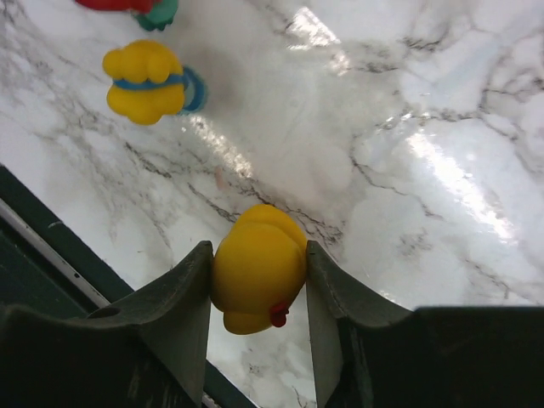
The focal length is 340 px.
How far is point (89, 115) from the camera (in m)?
0.18
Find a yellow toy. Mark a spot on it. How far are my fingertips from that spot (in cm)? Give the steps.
Where the fingertips would meet: at (260, 250), depth ≈ 14.9 cm
Yellow toy: at (259, 263), depth ≈ 12.3 cm
Forward = object depth − fingertip depth = 12.3 − 14.9 = -2.6 cm
Right of the fingertips ≈ 0.1 cm
Down from the fingertips ≈ 0.1 cm
Distance = √(forward² + right² + down²) = √((-2.6)² + 0.1² + 0.1²) = 2.6 cm
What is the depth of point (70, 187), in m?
0.19
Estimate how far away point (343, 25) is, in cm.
15.0
